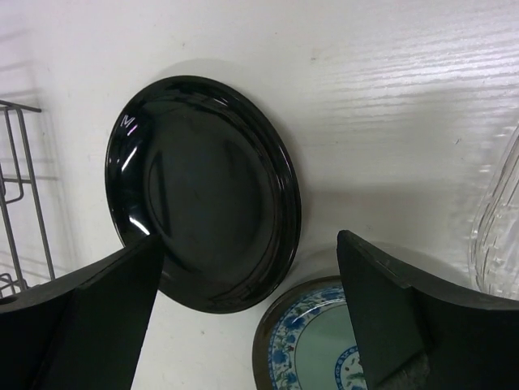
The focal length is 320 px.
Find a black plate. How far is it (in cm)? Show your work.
Position in the image: (200, 175)
Edges: (131, 100), (277, 284)
Size in pixels = sqrt((277 - 131)^2 + (284 - 100)^2) = 235 px
Physical size: about 14.8 cm
Depth = focal length * physical size / size in pixels = 320 * 14.8 / 235 = 20.2 cm
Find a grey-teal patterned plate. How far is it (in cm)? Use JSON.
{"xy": [305, 349], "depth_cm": 20.3}
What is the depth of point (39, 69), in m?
0.266
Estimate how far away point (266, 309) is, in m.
0.215
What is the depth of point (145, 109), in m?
0.204
